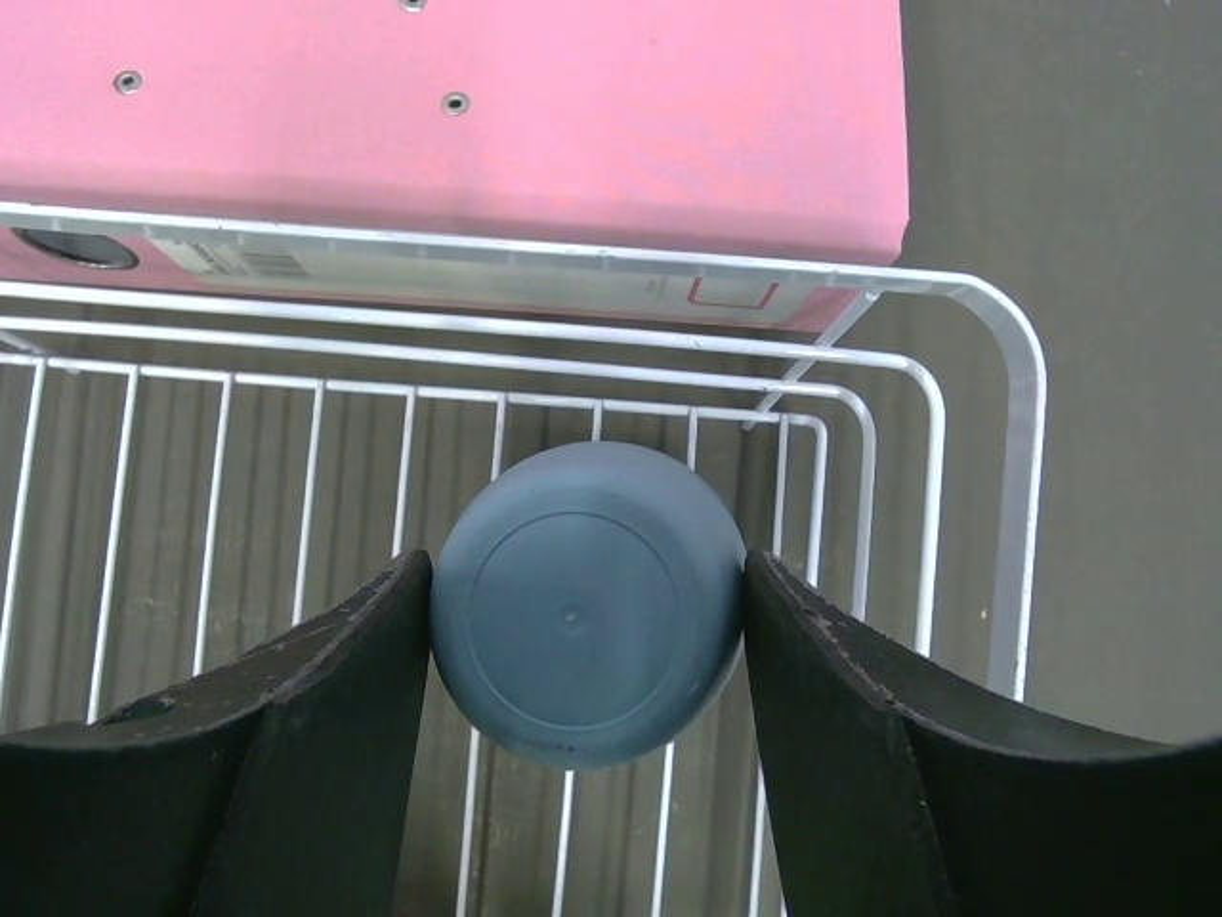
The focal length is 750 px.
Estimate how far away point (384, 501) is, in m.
0.253
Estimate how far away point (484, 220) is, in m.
0.189
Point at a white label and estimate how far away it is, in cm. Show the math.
Location: (273, 268)
Edges: (173, 261), (800, 305)
Apparent size = sqrt((800 - 173)**2 + (305 - 261)**2) = 629 px
Real size ~ 18.9 cm
Depth = focal length * real size / apparent size = 750 * 18.9 / 629 = 22.5 cm
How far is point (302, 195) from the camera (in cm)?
18.6
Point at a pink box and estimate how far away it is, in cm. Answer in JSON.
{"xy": [711, 125], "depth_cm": 19.1}
